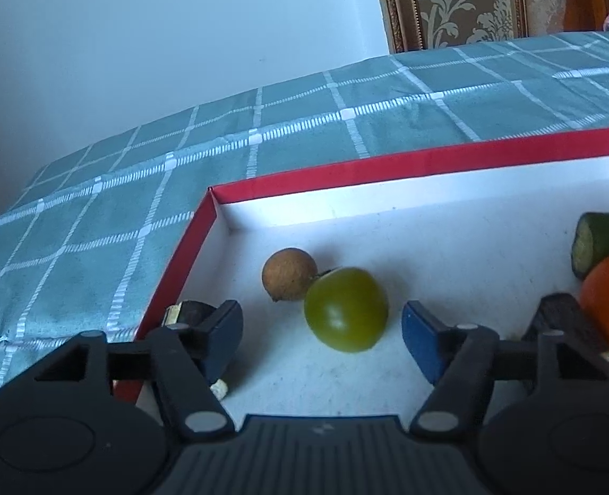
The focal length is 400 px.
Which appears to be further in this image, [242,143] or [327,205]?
[242,143]

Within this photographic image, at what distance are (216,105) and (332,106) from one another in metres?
0.178

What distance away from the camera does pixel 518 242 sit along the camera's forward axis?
18.7 centimetres

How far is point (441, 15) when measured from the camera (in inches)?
26.18

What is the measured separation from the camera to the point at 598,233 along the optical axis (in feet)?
0.463

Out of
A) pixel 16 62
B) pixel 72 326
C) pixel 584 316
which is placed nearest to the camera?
pixel 584 316

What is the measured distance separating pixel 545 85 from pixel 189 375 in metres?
0.415

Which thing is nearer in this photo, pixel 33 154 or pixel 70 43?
pixel 70 43

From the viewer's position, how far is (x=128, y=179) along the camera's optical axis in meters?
0.383

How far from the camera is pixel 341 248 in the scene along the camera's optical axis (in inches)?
8.66

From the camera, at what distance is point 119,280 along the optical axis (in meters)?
0.254

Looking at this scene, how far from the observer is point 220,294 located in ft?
0.711

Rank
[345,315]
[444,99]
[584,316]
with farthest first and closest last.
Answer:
1. [444,99]
2. [345,315]
3. [584,316]

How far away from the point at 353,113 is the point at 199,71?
43.4 cm

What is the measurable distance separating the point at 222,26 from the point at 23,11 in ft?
1.288

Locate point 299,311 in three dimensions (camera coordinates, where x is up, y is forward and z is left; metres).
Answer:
(-0.031, 0.193, 0.003)

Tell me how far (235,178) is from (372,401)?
8.94 inches

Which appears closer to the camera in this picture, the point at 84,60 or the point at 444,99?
the point at 444,99

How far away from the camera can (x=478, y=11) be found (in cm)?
68.4

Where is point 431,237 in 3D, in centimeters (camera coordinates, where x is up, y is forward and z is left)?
(0.5, 20.8, -6.9)

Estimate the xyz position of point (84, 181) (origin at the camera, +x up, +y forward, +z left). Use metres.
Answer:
(0.074, 0.423, 0.268)

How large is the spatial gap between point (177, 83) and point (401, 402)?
692mm

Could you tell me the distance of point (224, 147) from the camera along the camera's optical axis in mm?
376
